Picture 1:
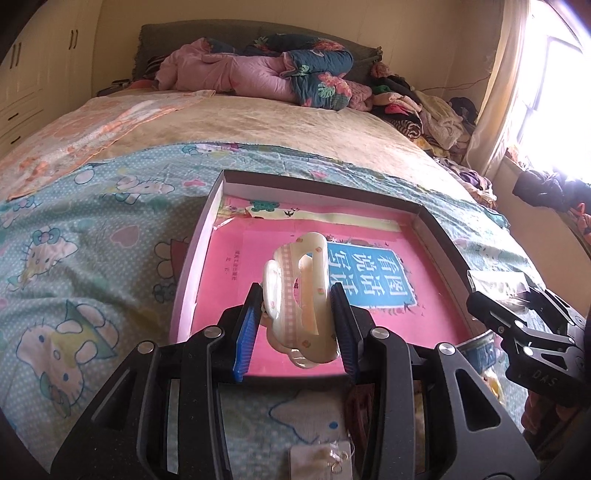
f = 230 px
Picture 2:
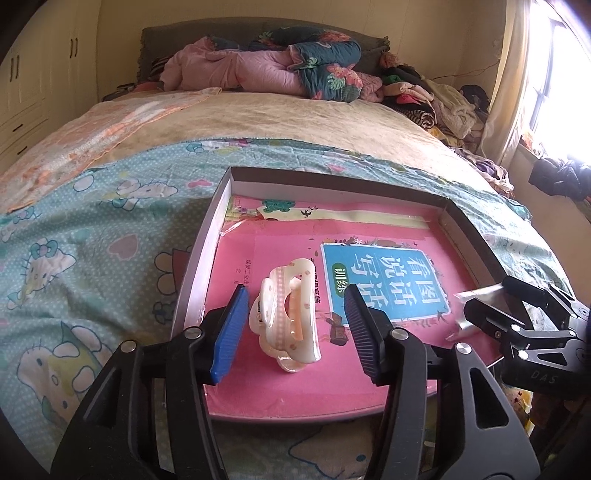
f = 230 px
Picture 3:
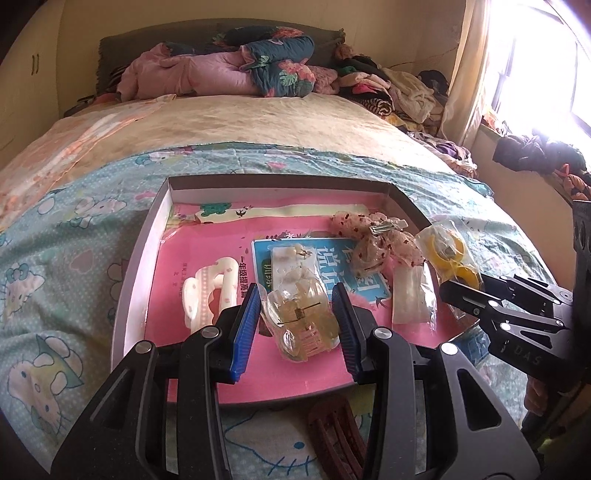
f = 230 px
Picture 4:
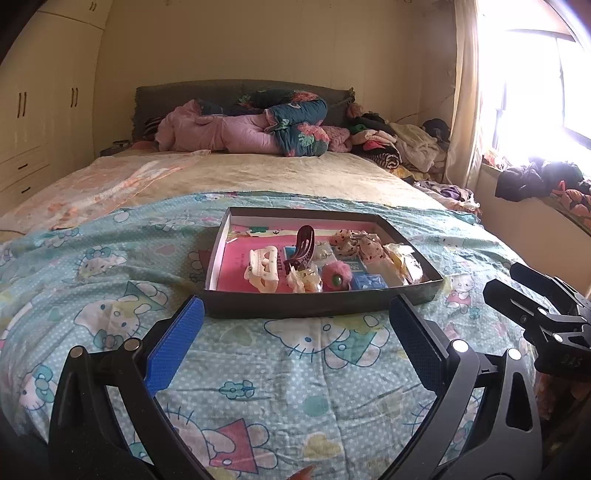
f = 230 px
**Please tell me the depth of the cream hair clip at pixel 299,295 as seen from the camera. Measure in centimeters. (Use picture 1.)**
Roughly 11.1 centimetres.

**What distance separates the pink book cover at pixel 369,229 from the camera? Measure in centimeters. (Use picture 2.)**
Roughly 24.1 centimetres.

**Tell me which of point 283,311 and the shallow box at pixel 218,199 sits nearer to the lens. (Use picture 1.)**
Point 283,311.

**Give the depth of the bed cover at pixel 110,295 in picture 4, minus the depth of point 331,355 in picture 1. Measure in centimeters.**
10.9 centimetres.

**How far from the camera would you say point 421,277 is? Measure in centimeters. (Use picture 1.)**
Roughly 24.2 centimetres.

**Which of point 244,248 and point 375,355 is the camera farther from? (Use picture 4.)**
Point 244,248.

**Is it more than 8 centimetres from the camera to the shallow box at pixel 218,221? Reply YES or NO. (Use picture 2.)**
YES.

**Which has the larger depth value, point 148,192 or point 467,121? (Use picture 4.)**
Point 467,121.

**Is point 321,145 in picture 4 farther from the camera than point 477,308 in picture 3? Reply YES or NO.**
YES.

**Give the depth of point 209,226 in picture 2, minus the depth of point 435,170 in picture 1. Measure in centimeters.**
-52.4 centimetres.

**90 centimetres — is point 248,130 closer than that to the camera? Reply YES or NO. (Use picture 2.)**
YES.

